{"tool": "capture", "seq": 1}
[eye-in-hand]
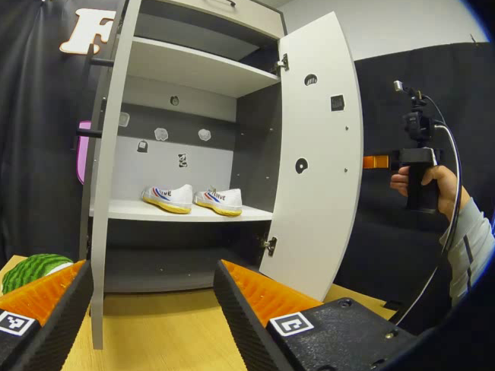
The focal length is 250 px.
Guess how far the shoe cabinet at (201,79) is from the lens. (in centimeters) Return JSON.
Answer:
{"answer_cm": 69.1}
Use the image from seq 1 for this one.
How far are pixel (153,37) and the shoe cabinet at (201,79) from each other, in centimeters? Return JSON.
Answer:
{"answer_cm": 24.4}
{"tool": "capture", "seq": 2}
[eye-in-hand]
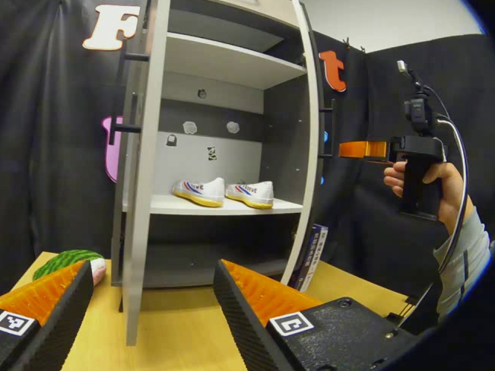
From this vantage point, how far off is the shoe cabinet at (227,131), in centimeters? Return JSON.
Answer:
{"answer_cm": 80.1}
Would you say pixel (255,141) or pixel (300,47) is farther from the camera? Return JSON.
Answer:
{"answer": "pixel (255,141)"}
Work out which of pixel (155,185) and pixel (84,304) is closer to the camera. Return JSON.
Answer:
{"answer": "pixel (84,304)"}
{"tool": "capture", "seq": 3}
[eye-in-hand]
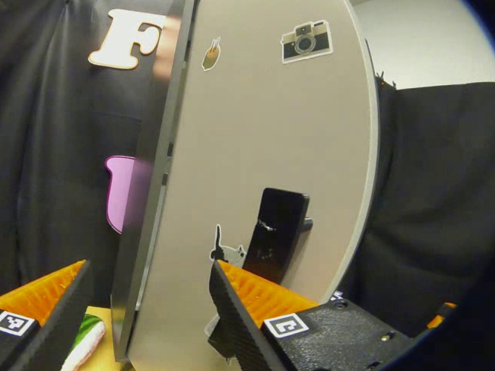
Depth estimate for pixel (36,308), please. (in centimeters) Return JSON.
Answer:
{"answer_cm": 6.2}
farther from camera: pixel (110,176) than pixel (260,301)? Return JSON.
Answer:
{"answer": true}
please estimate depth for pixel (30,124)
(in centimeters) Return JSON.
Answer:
{"answer_cm": 49.9}
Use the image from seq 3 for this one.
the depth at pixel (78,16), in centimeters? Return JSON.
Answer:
{"answer_cm": 50.9}
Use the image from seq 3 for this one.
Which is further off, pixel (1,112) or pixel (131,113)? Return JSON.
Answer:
{"answer": "pixel (131,113)"}
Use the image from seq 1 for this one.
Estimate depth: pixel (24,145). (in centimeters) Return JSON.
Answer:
{"answer_cm": 59.9}
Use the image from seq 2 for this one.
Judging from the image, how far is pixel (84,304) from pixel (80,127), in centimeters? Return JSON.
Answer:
{"answer_cm": 88.3}
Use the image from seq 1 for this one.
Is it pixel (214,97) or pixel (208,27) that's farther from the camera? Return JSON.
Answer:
{"answer": "pixel (214,97)"}
